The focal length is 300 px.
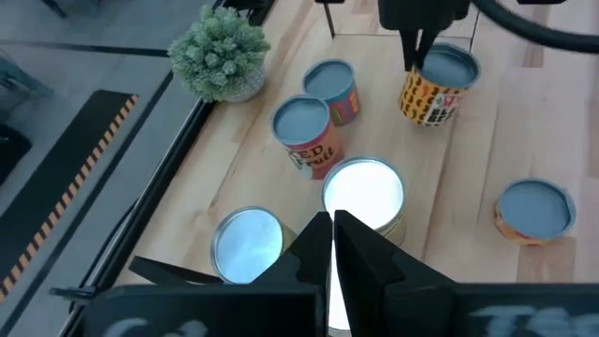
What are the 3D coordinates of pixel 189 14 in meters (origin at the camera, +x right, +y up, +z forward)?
(-0.944, 1.313, 2.513)

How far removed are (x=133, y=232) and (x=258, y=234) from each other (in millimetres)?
309

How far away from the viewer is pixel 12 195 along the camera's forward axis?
2.078 metres

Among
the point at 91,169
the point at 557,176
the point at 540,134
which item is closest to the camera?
the point at 557,176

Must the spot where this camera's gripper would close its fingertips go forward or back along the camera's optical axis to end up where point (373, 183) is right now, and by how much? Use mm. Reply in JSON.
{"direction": "forward", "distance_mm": 140}

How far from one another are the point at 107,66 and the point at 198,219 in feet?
8.869

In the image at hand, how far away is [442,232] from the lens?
349mm

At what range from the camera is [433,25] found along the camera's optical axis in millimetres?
247

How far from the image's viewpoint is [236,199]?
1.490 feet

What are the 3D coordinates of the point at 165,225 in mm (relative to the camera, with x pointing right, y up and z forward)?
(-215, -83, 472)

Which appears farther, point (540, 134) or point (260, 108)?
point (260, 108)

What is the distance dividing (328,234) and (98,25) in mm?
3760

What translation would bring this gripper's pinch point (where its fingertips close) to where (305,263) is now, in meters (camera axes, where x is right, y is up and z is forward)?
(-0.009, -0.001, -0.043)

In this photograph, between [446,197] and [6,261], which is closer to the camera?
[446,197]

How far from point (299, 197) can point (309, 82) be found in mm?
147

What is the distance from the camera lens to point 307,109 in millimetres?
330

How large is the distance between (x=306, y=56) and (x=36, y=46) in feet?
12.856

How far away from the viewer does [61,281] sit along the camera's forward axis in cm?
162.5

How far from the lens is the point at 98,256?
460 millimetres

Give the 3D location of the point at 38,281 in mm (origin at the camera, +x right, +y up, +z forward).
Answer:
(-1466, -609, 1668)

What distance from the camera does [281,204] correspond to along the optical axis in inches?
16.55

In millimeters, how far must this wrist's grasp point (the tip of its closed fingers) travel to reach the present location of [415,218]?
241

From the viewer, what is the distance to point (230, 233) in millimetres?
269

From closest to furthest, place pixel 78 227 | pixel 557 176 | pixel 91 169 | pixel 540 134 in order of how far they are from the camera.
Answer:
pixel 557 176 → pixel 540 134 → pixel 78 227 → pixel 91 169

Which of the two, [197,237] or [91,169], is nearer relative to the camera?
[197,237]

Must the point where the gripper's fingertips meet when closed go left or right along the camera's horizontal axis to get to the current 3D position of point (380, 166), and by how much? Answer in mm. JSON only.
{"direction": "right", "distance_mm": 55}

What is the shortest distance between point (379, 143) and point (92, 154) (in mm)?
2235
